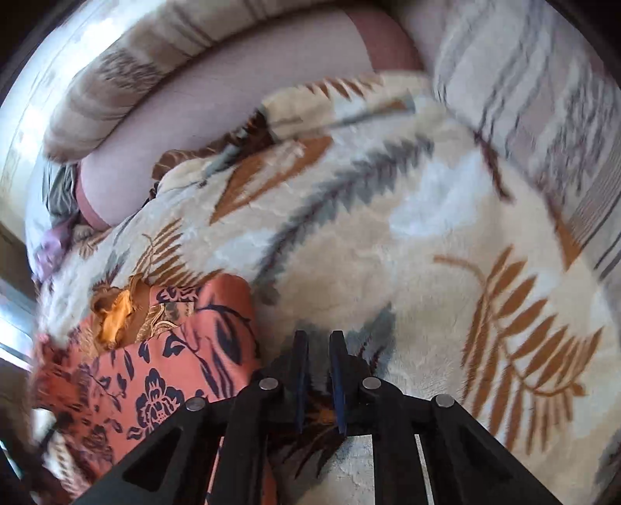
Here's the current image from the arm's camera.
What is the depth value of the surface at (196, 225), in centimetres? 27.2
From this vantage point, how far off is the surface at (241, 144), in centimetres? 27.1
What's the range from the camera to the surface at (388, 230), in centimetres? 18.0
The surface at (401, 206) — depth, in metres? 0.187
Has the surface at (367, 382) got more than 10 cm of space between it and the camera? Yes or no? no
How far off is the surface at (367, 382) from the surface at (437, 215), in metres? 0.143
